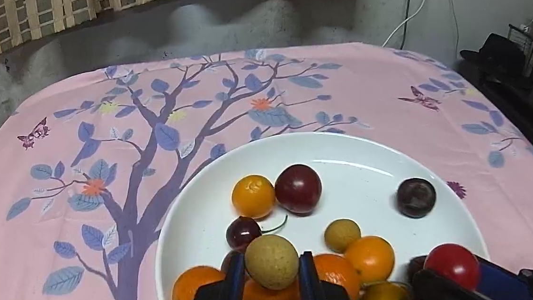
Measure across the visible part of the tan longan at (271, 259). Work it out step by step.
Physical size ~ 2.4 cm
Opposite edges: (271, 234), (271, 289)
Apparent size = 289 - 234 = 55 px
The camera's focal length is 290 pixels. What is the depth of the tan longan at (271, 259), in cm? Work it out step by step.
Depth = focal length * physical size / apparent size = 290 * 2.4 / 55 = 12.7 cm
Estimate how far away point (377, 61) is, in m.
0.492
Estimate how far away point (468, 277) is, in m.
0.114
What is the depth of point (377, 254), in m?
0.181
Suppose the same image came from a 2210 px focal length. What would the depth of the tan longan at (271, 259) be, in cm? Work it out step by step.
Depth = focal length * physical size / apparent size = 2210 * 2.4 / 55 = 96.4 cm
